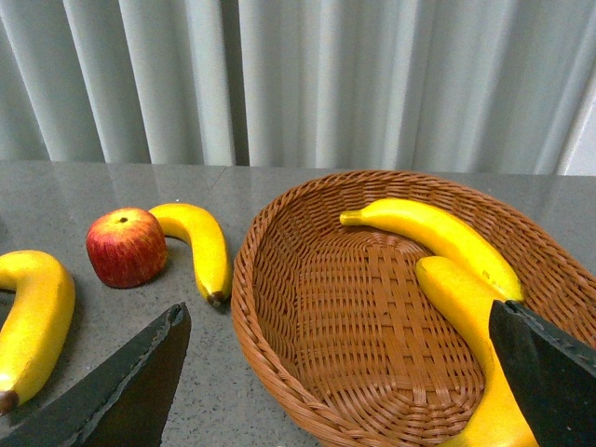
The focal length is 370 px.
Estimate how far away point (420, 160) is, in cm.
65.8
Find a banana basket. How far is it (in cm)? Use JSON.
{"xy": [342, 335], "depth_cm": 28.4}
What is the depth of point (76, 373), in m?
0.265
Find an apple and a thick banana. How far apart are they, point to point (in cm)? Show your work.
Apple: at (127, 250), depth ~ 32.9 cm
Thick banana: at (426, 223), depth ~ 36.8 cm
Offset across the image ~ 28.1 cm
Depth offset = 36.8 - 32.9 = 3.9 cm
Total distance = sqrt(offset across the image**2 + depth offset**2) = sqrt(28.1**2 + 3.9**2) = 28.4 cm
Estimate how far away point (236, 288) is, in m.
0.249
